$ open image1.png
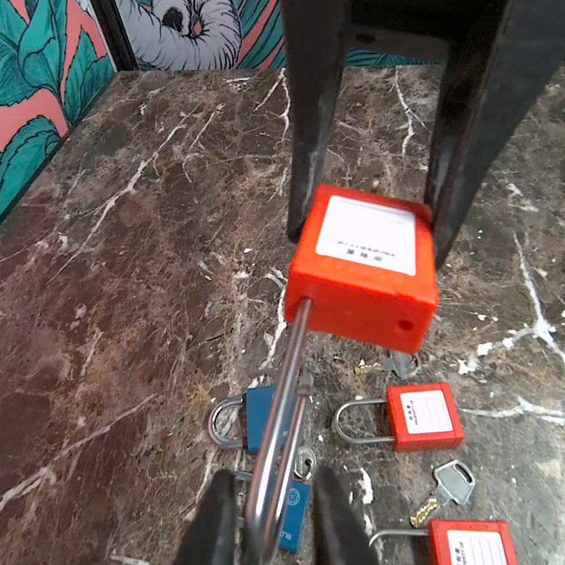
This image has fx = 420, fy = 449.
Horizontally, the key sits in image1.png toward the right.
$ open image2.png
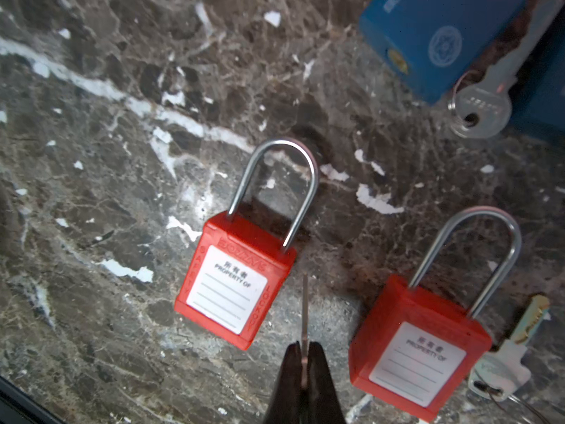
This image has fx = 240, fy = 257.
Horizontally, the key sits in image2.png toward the right.
